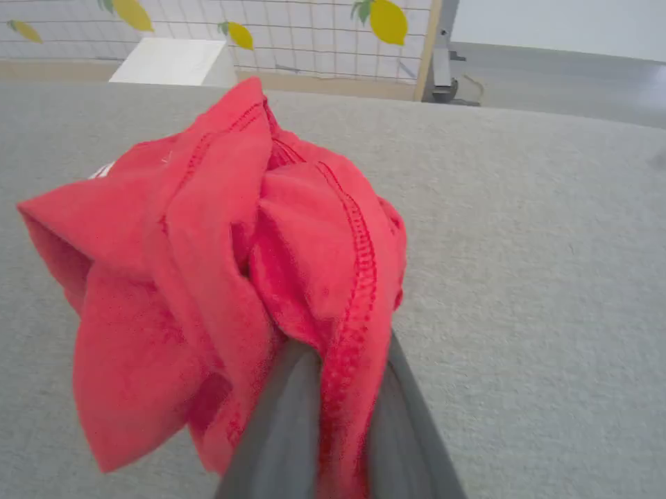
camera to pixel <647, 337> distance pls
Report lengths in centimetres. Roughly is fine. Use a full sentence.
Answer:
The camera is separated from pixel <647, 337> by 22 cm.
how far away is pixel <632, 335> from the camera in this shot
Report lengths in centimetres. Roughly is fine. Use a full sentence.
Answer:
The depth of pixel <632, 335> is 22 cm.
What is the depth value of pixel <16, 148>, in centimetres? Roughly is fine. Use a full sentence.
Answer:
In this image, the depth of pixel <16, 148> is roughly 31 cm.
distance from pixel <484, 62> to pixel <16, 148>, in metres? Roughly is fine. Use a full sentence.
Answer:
The direct distance between pixel <484, 62> and pixel <16, 148> works out to 1.04 m.
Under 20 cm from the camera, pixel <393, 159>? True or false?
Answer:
false
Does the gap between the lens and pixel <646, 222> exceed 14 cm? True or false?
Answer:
true
